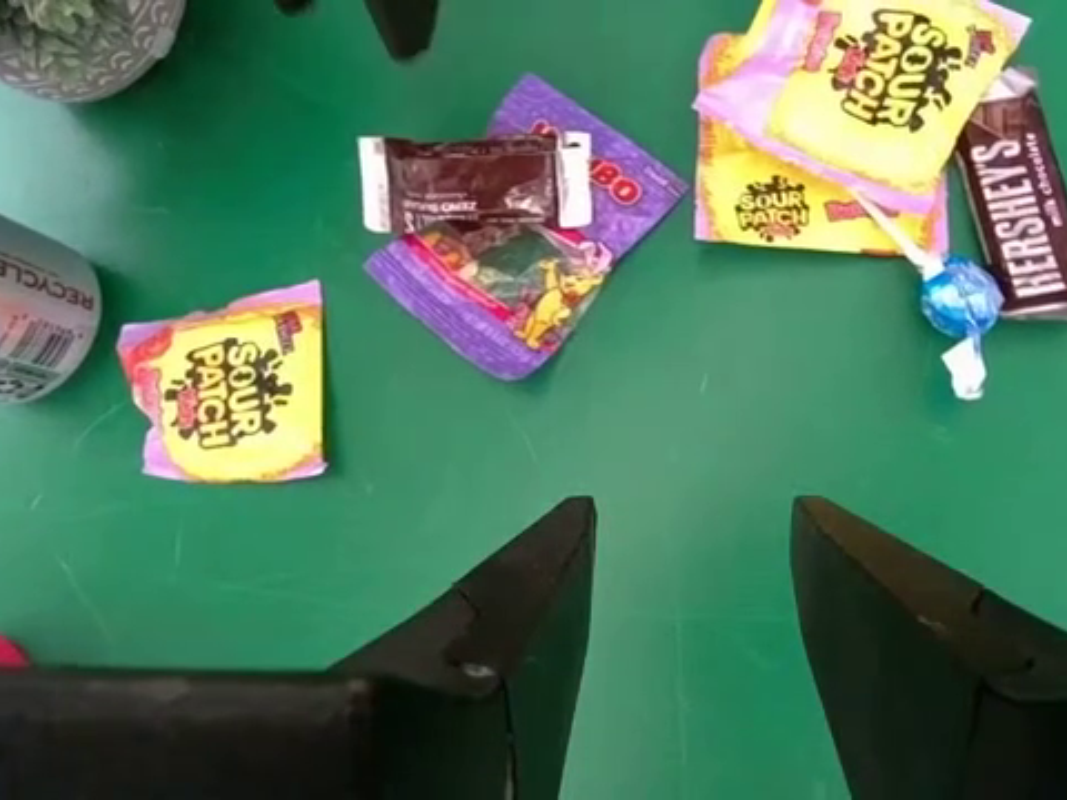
Taking the yellow packet as reference, the brown bar appears on the right side in the photo.
Toward the brown bar, the yellow packet must move in the image in this vertical direction: up.
